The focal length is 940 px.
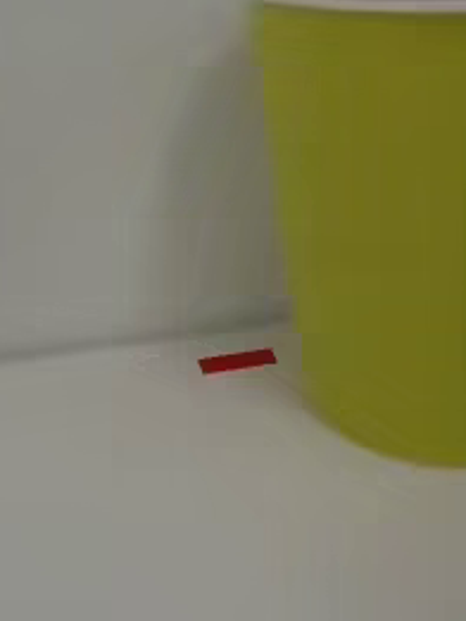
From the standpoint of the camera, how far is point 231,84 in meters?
0.540

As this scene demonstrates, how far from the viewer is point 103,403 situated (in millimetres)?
537

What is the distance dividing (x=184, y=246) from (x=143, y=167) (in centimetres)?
5.8

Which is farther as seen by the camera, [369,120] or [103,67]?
[103,67]

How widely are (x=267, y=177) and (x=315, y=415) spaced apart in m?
0.152

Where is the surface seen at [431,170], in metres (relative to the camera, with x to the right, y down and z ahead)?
(0.082, -0.059, 0.383)

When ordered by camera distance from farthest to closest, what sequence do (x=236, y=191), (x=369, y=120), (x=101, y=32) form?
(x=236, y=191), (x=101, y=32), (x=369, y=120)

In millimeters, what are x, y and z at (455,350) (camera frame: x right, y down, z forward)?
(101, 17, 431)

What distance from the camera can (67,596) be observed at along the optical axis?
1.337 feet

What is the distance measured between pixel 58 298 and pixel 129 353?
5.6 centimetres

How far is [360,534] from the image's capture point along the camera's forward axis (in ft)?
1.409

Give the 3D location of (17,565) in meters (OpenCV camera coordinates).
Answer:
(-0.096, 0.112, 0.426)

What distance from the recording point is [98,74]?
1.717 ft

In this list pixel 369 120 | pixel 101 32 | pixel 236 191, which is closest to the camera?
pixel 369 120

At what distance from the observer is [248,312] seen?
2.004 feet

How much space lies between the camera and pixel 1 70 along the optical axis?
512 mm

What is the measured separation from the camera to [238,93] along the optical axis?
54.4 cm

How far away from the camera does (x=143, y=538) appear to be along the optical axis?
0.436 m

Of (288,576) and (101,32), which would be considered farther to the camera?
(101,32)

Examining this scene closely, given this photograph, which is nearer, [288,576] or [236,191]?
[288,576]

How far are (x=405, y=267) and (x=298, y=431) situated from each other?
0.127 meters

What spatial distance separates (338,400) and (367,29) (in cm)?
20.0

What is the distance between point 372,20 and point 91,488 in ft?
0.859
